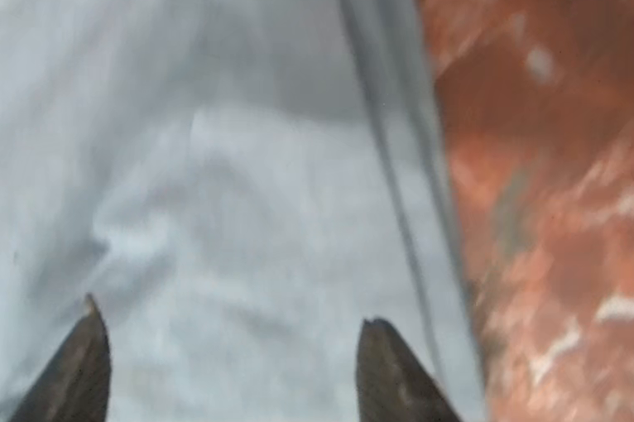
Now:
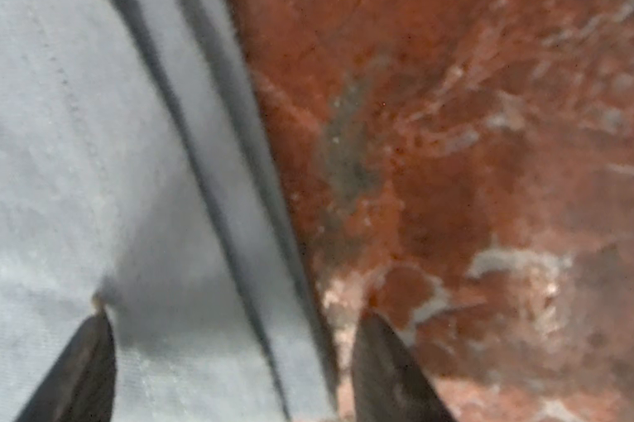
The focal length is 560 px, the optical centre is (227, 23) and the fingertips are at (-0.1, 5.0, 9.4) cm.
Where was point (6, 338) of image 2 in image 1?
[220, 349]
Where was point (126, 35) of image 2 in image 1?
[366, 122]
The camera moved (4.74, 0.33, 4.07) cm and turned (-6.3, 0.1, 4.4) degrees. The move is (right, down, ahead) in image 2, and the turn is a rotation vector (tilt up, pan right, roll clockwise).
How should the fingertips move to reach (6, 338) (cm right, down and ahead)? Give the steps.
Match in image 1: (220, 349)
Lens distortion: small
With the camera's turn undone = (220, 349) rotated by (6.3, -0.1, -4.4) degrees = (241, 271)
Disparity in x = 241 − 6 = 235 px
Pixels from centre = 241 − 227 = 14 px
Depth = (focal length × move right − pixels from centre × move ahead) / disparity = (560 × 4.74 − 14 × 4.07) / 235 = (2654.4 − 56.98) / 235 = 2597.42 / 235 = 11.1 cm
Right of the camera ≈ -4.3 cm
Down from the camera ≈ 5.9 cm
Offset = (right, down, depth) − fingertips = (-4.3, 5.9, 11.1) − (-0.1, 5.0, 9.4) = (-4.2, 0.9, 1.7) cm
If I closed now, would that point be between the fingertips? maybe
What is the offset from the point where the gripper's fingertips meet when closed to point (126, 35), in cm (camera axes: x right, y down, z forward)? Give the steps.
Match in image 1: (366, 122)
Lens distortion: small
With the camera's turn undone = (366, 122) rotated by (6.3, -0.1, -4.4) degrees = (368, 49)
Disparity in x = 368 − 126 = 242 px
Pixels from centre = 368 − 227 = 141 px
Depth = (focal length × move right − pixels from centre × move ahead) / disparity = (560 × 4.74 − 141 × 4.07) / 242 = (2654.4 − 573.87) / 242 = 2080.53 / 242 = 8.6 cm
Right of the camera = (x − centre x) × depth / focal length = (126 − 227) × 8.6 / 560 = -1.6 cm
Down from the camera = (y − centre y) × depth / focal length = (35 − 23) × 8.6 / 560 = 0.2 cm
Offset = (right, down, depth) − fingertips = (-1.6, 0.2, 8.6) − (-0.1, 5.0, 9.4) = (-1.5, -4.8, -0.8) cm
If I closed now, would that point be between the fingertips? no
